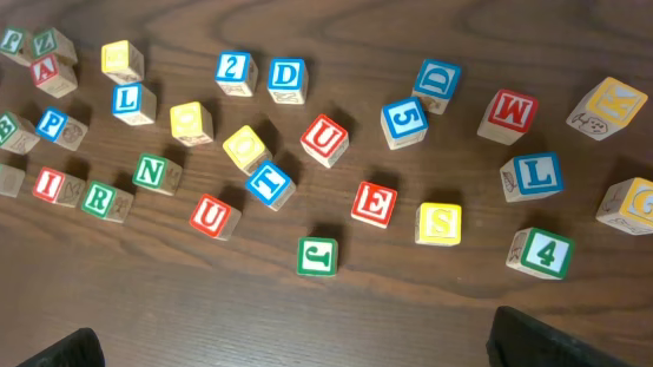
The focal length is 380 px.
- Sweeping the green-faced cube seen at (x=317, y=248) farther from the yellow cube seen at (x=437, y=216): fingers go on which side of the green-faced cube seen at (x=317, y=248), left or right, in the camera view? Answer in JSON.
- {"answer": "right"}
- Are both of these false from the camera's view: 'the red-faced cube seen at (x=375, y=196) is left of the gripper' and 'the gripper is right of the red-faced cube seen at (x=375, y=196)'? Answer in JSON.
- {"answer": "yes"}
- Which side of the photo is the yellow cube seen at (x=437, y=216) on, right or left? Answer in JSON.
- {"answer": "right"}
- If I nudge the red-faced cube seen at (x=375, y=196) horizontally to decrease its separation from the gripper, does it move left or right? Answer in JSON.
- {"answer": "left"}
